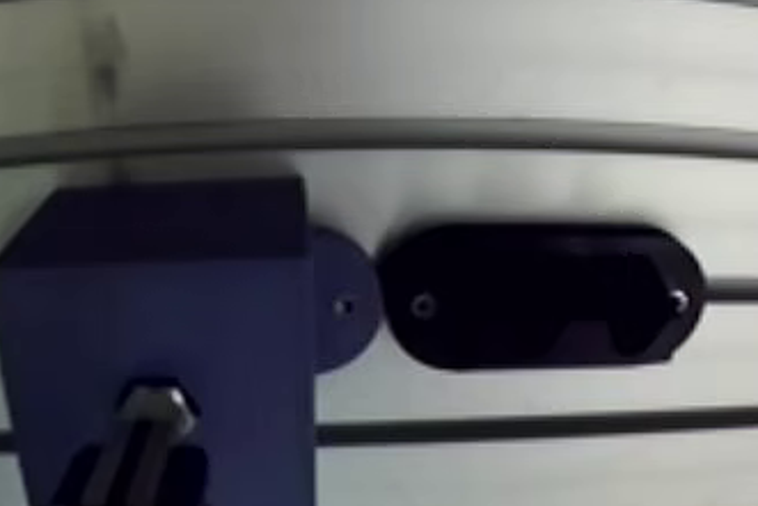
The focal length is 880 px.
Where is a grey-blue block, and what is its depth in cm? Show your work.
Position in the image: (149, 278)
Opposite edges: (1, 366), (313, 353)
Span in pixels = √((313 − 1)² + (366 − 353)²) = 312 px
True span ≈ 7.4 cm
Distance from the camera = focal length × true span ÷ span in pixels = 880 × 7.4 ÷ 312 = 20.9 cm
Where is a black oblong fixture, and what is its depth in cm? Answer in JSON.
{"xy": [514, 296], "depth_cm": 24.2}
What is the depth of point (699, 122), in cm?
24.4
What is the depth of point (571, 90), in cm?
24.1
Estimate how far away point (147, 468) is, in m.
0.156
